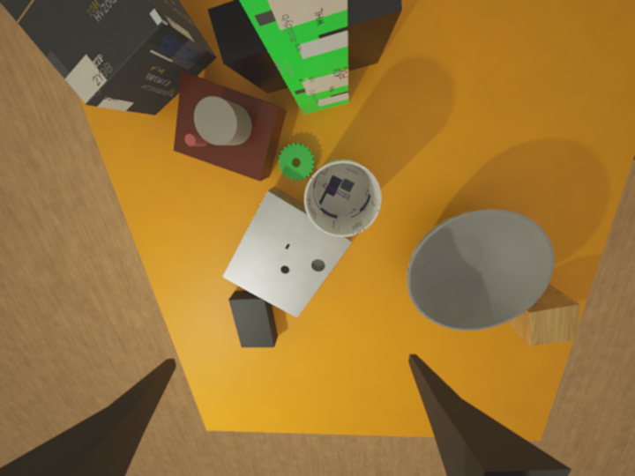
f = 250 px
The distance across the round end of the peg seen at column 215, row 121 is 40 mm.
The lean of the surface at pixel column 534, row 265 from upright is 24 deg.
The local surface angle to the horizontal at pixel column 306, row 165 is 1 deg.
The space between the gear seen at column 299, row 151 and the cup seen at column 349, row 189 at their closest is 6 mm.
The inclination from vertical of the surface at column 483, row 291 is 43 deg.
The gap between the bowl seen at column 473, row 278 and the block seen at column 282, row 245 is 71 mm.
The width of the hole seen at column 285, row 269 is 13 mm.
